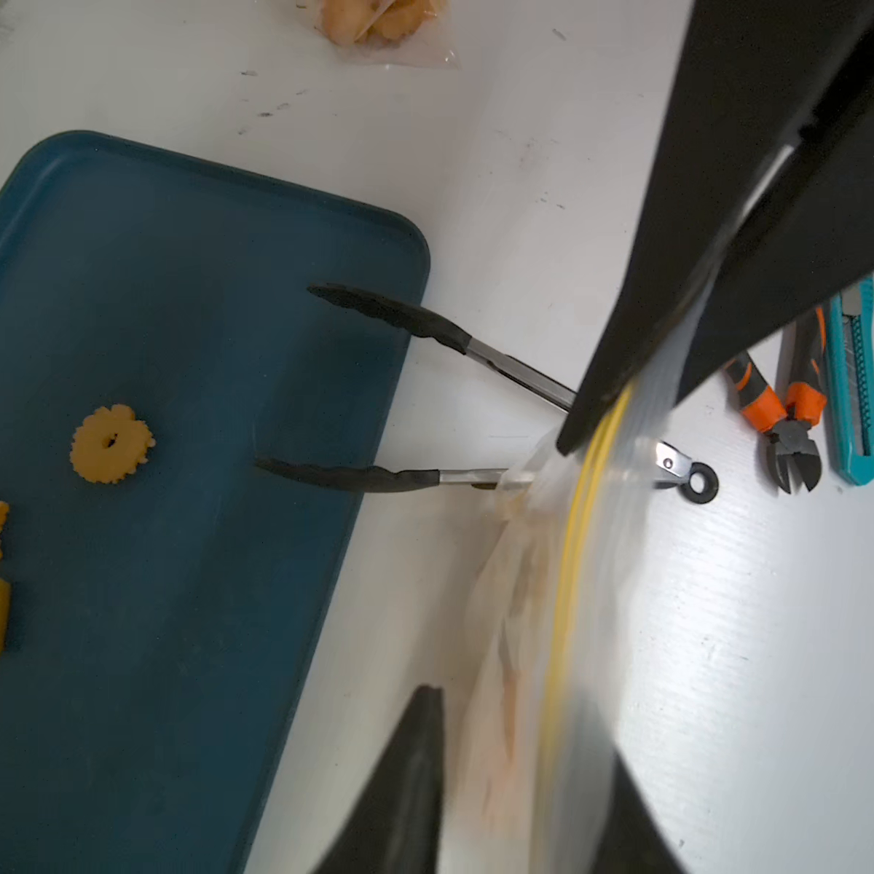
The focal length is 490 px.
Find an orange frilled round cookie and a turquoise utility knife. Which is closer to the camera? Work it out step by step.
Orange frilled round cookie: pixel (113, 441), depth ≈ 27.3 cm
Turquoise utility knife: pixel (846, 371), depth ≈ 30.7 cm
Compare the depths: 27.3 < 30.7
Closer to the camera: orange frilled round cookie
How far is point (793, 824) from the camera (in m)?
0.249
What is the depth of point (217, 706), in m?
0.244
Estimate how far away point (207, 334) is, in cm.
29.3
